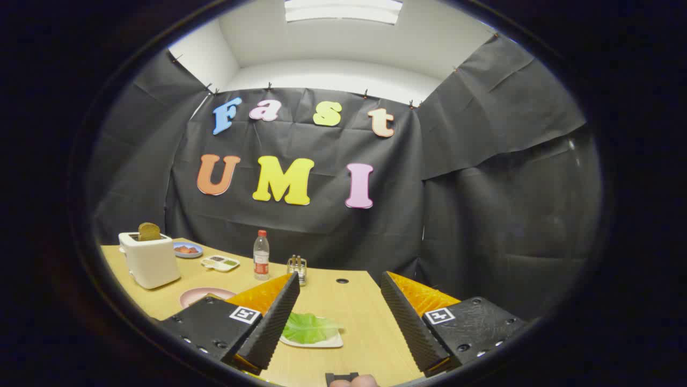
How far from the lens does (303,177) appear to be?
1.018 metres

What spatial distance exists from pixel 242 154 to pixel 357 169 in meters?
0.765

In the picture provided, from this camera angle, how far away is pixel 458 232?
69.1 cm

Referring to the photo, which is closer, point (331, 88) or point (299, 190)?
point (299, 190)

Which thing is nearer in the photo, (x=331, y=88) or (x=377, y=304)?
(x=377, y=304)

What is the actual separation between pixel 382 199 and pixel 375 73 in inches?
54.64

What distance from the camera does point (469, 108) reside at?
611 mm

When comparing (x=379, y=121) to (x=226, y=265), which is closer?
(x=226, y=265)

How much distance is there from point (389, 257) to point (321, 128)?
104.6 centimetres

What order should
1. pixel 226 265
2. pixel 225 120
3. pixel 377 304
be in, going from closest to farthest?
pixel 377 304 → pixel 226 265 → pixel 225 120

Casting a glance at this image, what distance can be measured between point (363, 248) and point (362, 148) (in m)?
0.713

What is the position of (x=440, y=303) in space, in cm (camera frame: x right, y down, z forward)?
(6.0, 8.0, 7.9)

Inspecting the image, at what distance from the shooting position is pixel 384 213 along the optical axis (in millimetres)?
1031

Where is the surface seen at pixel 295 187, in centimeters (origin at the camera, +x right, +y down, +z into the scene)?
(-31.8, -5.7, 100.3)

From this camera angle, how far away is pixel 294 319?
0.875 ft

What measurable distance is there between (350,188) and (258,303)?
968 millimetres

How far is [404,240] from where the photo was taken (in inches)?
39.06

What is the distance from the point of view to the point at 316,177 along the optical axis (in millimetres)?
1031

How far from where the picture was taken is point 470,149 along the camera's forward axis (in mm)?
654

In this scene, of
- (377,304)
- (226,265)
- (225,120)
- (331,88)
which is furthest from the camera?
(331,88)

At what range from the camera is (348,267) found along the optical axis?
3.240ft

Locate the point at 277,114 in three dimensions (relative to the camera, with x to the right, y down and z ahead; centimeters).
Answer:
(-50.4, -65.8, 101.7)

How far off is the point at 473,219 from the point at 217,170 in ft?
4.874
